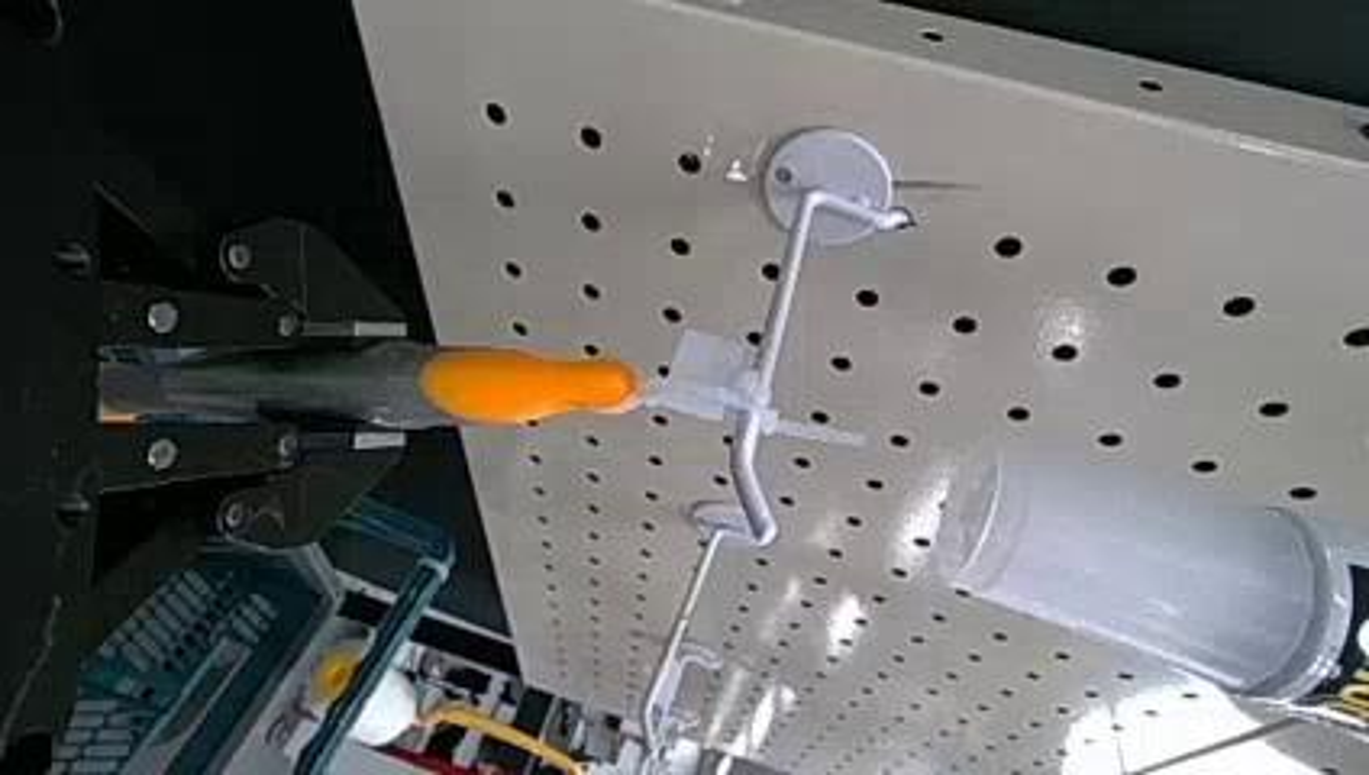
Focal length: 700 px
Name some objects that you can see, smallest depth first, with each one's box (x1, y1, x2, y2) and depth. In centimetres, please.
- clear plastic cylinder: [940, 449, 1337, 698], 11.0 cm
- white pegboard hook: [730, 129, 911, 546], 18.1 cm

